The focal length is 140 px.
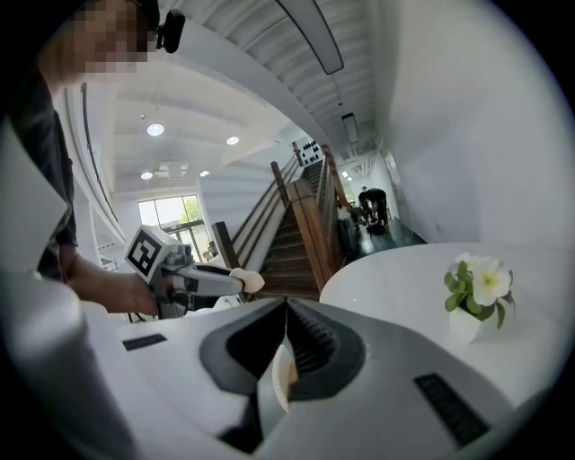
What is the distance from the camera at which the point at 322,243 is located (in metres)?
1.06

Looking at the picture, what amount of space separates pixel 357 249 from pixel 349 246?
32.1cm

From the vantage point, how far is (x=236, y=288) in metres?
0.20

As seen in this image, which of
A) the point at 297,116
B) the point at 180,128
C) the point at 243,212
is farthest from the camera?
the point at 180,128

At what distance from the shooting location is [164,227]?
4.67 metres

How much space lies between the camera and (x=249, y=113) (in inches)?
156.06

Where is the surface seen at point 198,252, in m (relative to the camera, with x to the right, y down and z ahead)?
(-4.267, 0.977, 5.558)

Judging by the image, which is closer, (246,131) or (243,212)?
(243,212)

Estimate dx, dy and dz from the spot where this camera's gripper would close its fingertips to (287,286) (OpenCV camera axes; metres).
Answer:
(-0.020, 0.766, 1.815)

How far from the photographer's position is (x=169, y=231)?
4.79m

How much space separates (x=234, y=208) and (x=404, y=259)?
7.645 ft

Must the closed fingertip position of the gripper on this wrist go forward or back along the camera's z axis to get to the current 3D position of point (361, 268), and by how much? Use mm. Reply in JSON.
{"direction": "forward", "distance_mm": 410}

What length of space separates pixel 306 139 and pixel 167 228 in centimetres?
794.9

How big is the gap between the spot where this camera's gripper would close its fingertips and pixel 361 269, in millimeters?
516

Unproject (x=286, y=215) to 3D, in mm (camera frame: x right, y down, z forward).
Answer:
(-86, -383, 3227)

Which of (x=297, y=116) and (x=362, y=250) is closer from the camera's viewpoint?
(x=297, y=116)

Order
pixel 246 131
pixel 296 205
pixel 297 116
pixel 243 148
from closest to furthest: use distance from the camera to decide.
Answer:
pixel 296 205 → pixel 297 116 → pixel 246 131 → pixel 243 148

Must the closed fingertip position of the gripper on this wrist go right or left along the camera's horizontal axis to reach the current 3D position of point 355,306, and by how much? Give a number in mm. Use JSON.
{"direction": "right", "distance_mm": 193}

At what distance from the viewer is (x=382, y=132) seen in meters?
2.10

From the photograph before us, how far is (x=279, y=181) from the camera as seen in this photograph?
134.85 inches

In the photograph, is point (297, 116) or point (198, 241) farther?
point (198, 241)

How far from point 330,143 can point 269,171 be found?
1.64 m

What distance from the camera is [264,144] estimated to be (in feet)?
18.42

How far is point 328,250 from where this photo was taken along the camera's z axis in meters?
1.14

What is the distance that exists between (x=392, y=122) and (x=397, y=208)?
244.6 centimetres

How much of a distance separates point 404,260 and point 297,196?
828mm

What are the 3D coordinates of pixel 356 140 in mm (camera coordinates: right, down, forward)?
(1492, -2034, 2523)
